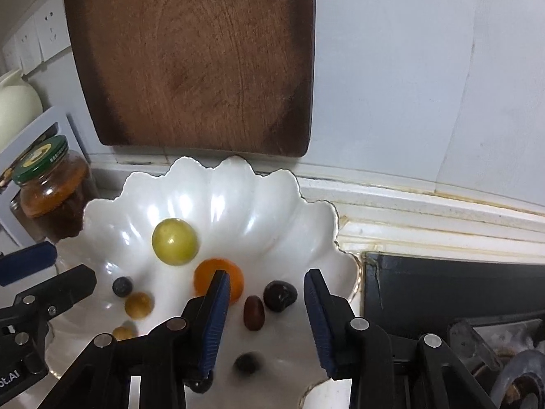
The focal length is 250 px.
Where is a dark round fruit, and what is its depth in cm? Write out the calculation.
Pixel: (280, 295)
Edges: (270, 282), (287, 307)
Apparent span = sqrt((287 - 270)**2 + (307 - 282)**2) = 30 px
True span ~ 2.6 cm
Depth = focal length * true span / apparent span = 250 * 2.6 / 30 = 21.7 cm
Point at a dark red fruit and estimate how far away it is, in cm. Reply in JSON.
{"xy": [254, 312], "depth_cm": 19.8}
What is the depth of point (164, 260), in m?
0.240
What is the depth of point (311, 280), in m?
0.102
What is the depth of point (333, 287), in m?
0.186
